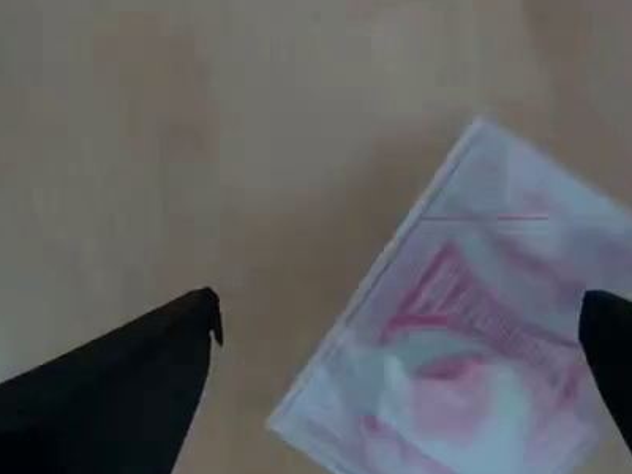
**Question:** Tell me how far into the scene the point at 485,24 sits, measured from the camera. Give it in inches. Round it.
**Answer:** Maybe 5 inches.

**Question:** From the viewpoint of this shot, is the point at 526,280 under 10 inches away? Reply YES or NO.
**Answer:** YES

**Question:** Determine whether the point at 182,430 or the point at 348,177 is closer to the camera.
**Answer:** I'd say the point at 182,430.

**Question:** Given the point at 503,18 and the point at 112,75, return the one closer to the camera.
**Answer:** Closer: the point at 503,18

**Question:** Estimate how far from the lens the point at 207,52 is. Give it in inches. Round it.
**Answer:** Close to 6 inches.

